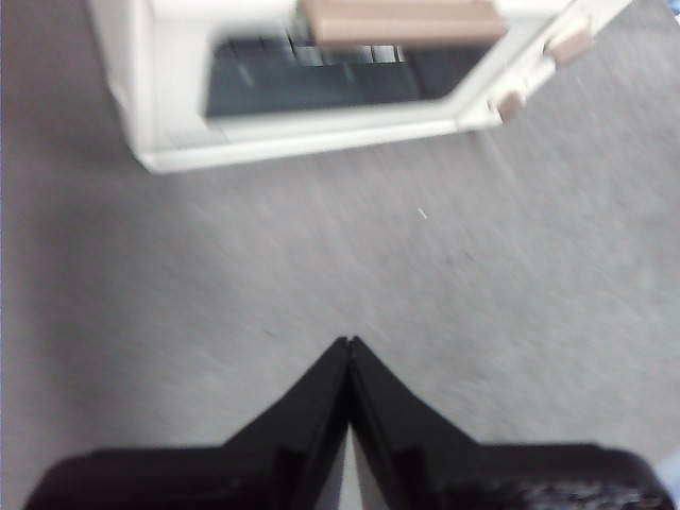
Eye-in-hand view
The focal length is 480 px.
The point at (198, 305) lies at roughly 37 cm from the camera.
Of the point at (579, 408) and the oven located at (319, 126), the one sitting further away is the point at (579, 408).
Going straight from the point at (198, 305) to the oven located at (319, 126) covers 17 cm.
The direct distance between the point at (409, 400) and the point at (529, 198) works out to 48 cm.
